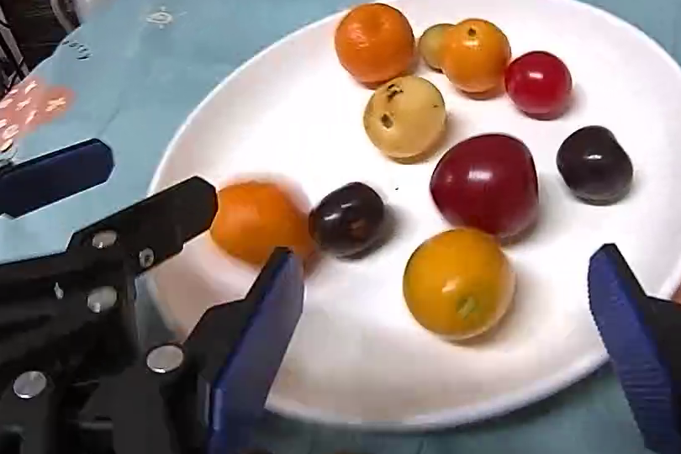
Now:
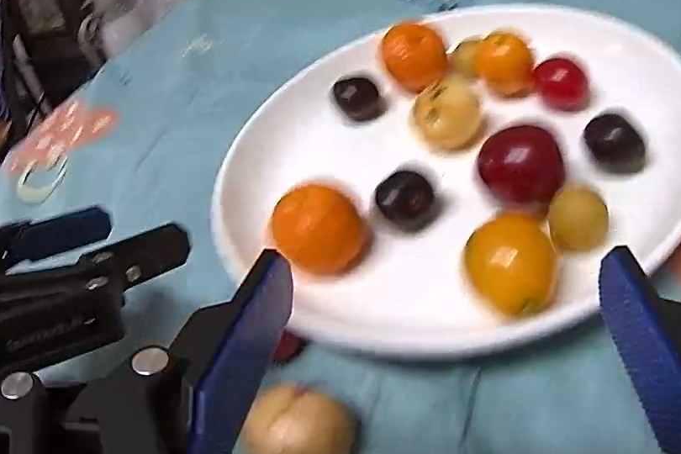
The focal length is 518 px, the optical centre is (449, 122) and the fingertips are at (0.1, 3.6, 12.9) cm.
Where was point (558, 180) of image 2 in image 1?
[528, 205]
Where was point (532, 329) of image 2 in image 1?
[493, 406]
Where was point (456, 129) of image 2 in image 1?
[411, 140]
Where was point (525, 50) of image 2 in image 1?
[498, 44]
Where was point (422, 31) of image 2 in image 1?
[386, 14]
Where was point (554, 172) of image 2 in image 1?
[523, 196]
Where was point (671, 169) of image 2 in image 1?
[660, 198]
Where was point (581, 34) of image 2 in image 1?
[564, 26]
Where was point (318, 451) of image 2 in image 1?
out of view
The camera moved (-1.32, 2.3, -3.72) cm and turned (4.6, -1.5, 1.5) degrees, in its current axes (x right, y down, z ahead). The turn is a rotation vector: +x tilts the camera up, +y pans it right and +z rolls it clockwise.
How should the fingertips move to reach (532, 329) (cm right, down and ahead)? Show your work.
Same point in image 1: (493, 406)
Lens distortion: too large to triangulate
Depth by eye ≈ 15.7 cm
Right of the camera ≈ 2.7 cm
Down from the camera ≈ 6.7 cm
From the fingertips = (right, down, depth) - fingertips = (2.7, 6.7, 15.7) - (0.1, 3.6, 12.9) = (2.6, 3.1, 2.8) cm
Would the fingertips close on that exact spot? no
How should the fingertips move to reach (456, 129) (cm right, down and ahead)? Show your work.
Same point in image 1: (411, 140)
Lens distortion: small
Corrected for the turn = (411, 140) rotated by (-4.6, 1.5, -1.5) degrees = (425, 183)
Parallax in y = 183 - 129 = 54 px
Pixels from centre = 183 - 122 = 61 px
Depth = (focal length × move down - pixels from centre × move ahead) / parallax = (518 × 2.3 - 61 × (-3.72)) / 54 = (1191.4 - (-226.92)) / 54 = 1418.32 / 54 = 26.3 cm
Right of the camera = (x - centre x) × depth / focal length = (456 - 449) × 26.3 / 518 = 0.4 cm
Down from the camera = (y - centre y) × depth / focal length = (129 - 122) × 26.3 / 518 = 0.4 cm
From the fingertips = (right, down, depth) - fingertips = (0.4, 0.4, 26.3) - (0.1, 3.6, 12.9) = (0.3, -3.2, 13.4) cm
Would the fingertips close on that exact spot? no
